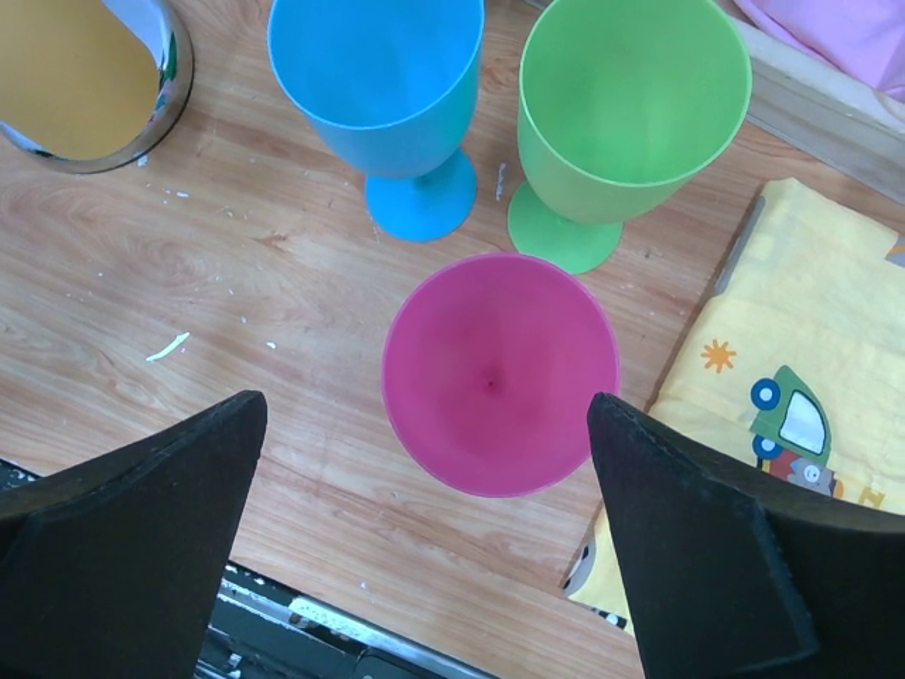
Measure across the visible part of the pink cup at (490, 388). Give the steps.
Actual span ≈ 8.3 cm
Edge pixels: (449, 484), (545, 263)
Span in the image = √((545 - 449)² + (484 - 263)²) = 241 px
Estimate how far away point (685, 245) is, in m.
0.356
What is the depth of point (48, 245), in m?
0.383
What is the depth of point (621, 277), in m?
0.356
